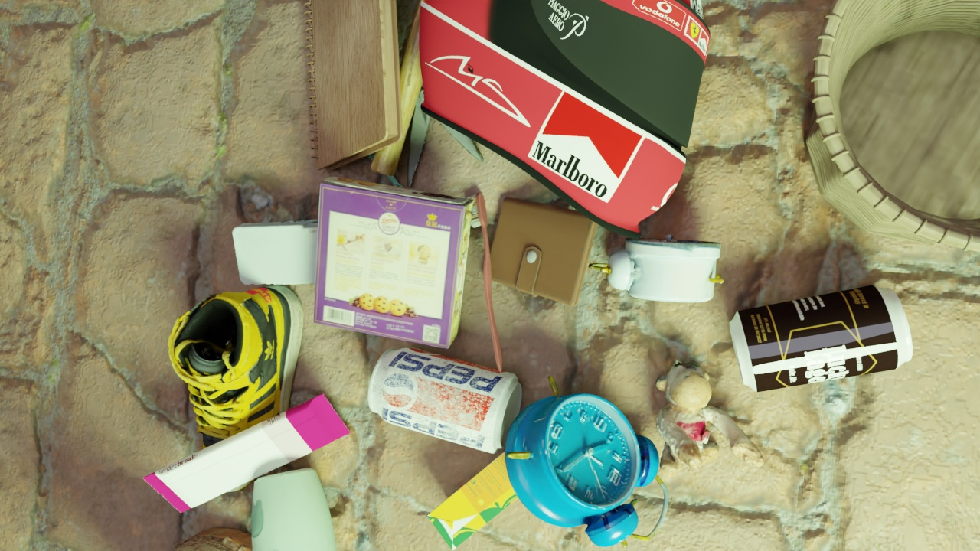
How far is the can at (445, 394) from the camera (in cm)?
68.7
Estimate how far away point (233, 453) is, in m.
0.72
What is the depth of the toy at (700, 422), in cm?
62.7
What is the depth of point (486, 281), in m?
0.68
